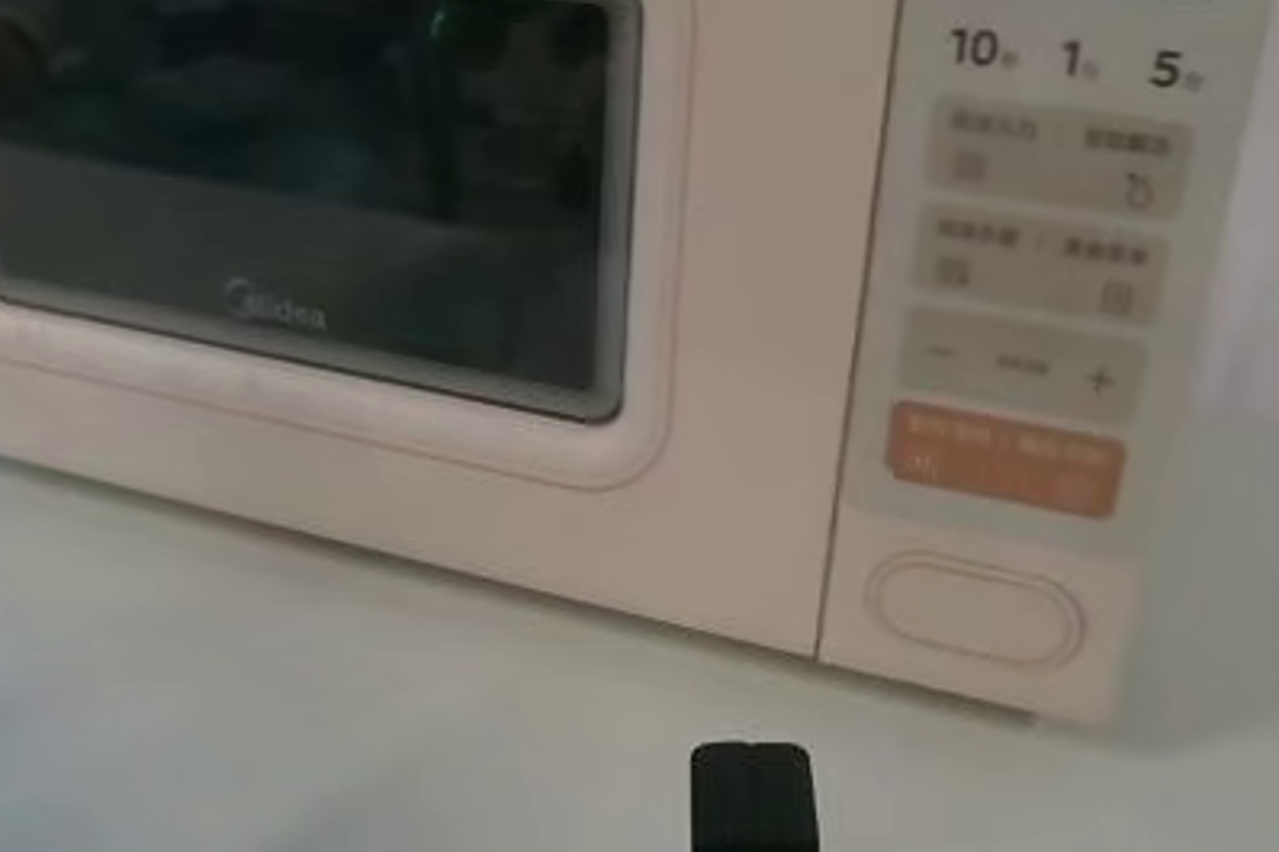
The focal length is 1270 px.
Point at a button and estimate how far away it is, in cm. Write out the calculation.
Pixel: (956, 606)
Edges: (868, 588), (1082, 633)
Size in pixels = √((1082 - 868)² + (633 - 588)²) = 219 px
True size ≈ 5.7 cm
Depth = focal length · true size / size in pixels = 1270 · 5.7 / 219 = 33.1 cm
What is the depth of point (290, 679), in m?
0.356
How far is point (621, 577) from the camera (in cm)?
37.2
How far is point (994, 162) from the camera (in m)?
0.296
